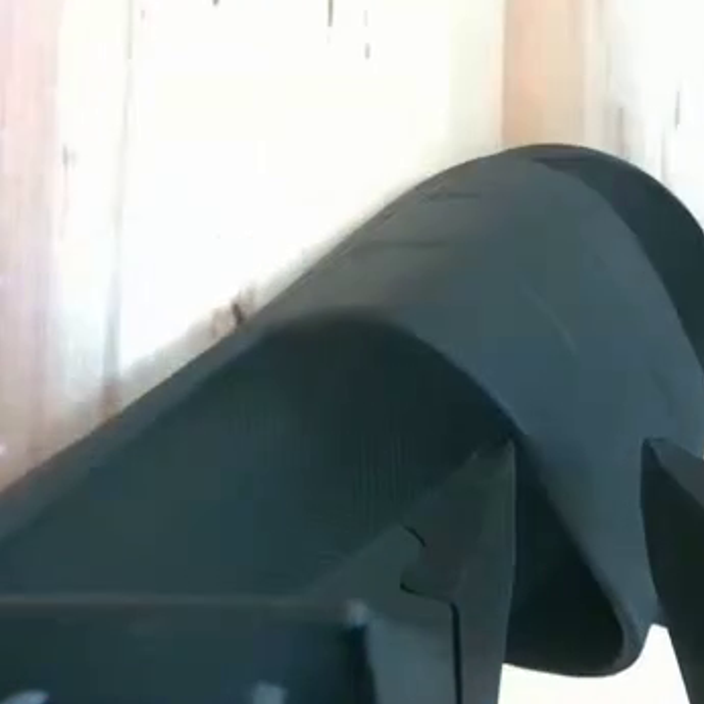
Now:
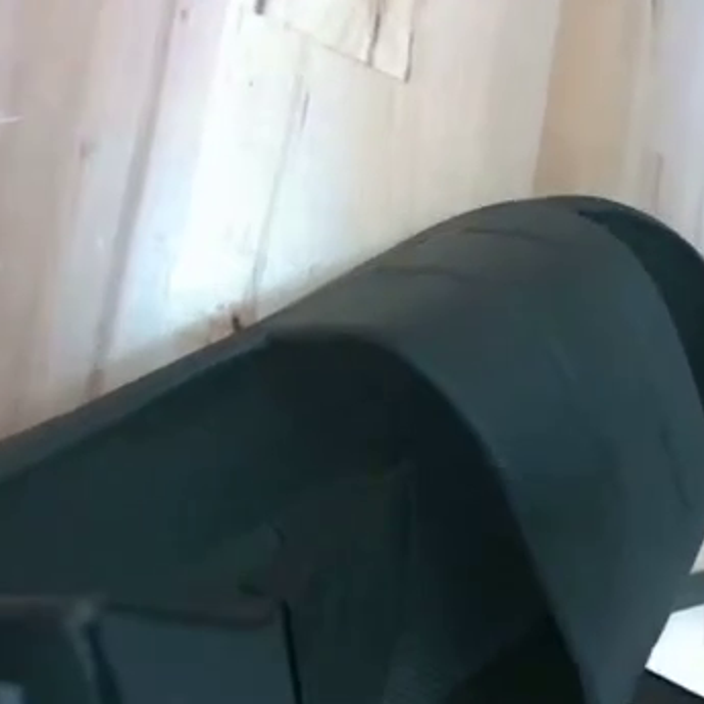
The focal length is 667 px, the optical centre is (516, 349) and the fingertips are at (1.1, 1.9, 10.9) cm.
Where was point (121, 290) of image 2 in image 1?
[121, 294]
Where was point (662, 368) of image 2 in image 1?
[650, 306]
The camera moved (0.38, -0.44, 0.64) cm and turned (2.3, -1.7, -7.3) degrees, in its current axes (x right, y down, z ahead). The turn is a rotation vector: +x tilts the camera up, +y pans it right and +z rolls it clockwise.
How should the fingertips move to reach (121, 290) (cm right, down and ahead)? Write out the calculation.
Match in image 1: (121, 294)
Lens distortion: small
Corrected for the turn = (121, 294) rotated by (-2.3, 1.7, 7.3) degrees = (157, 274)
Parallax in x = 157 − 121 = 36 px
Pixels from centre = 157 − 516 = -359 px
Depth = (focal length × move right − pixels from centre × move ahead) ÷ parallax = (667 × 0.38 − (-359) × 0.64) ÷ 36 = (253.46 − (-229.76)) ÷ 36 = 483.22 ÷ 36 = 13.4 cm
Right of the camera = (x − centre x) × depth ÷ focal length = (121 − 516) × 13.4 ÷ 667 = -7.9 cm
Down from the camera = (y − centre y) × depth ÷ focal length = (290 − 349) × 13.4 ÷ 667 = -1.2 cm
Offset = (right, down, depth) − fingertips = (-7.9, -1.2, 13.4) − (1.1, 1.9, 10.9) = (-9.0, -3.1, 2.5) cm
If I closed now, would that point be between the fingertips? no
